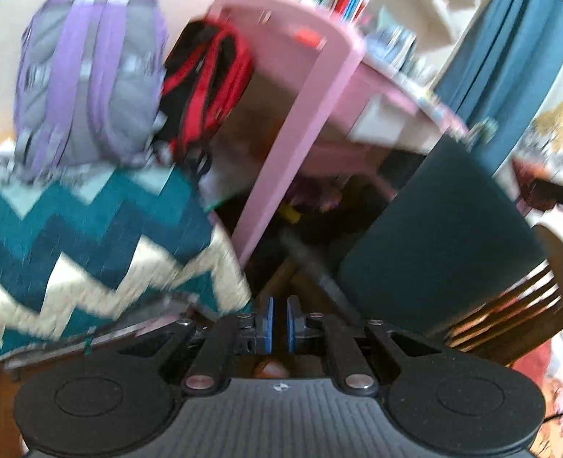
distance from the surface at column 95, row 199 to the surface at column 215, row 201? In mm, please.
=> 341
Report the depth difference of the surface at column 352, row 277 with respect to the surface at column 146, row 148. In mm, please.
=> -100
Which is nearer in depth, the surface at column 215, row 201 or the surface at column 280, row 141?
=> surface at column 280, row 141
